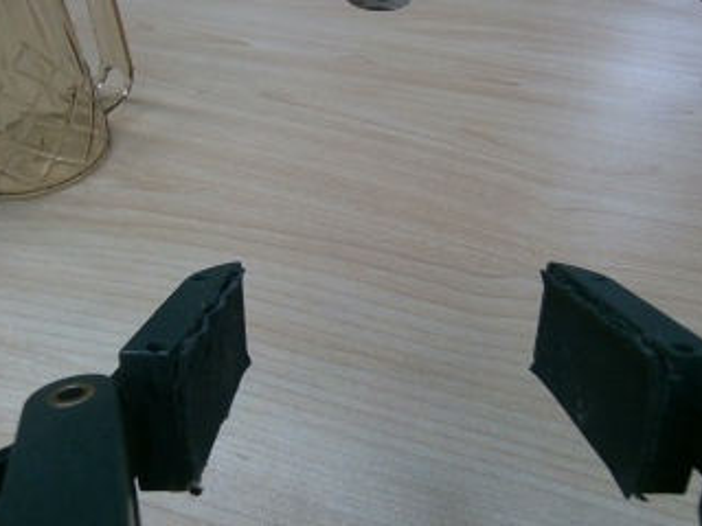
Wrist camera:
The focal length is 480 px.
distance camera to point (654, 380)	6.7 cm
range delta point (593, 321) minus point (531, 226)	-12.8 cm
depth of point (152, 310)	17.9 cm
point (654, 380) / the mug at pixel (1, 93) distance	24.0 cm
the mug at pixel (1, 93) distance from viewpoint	19.3 cm
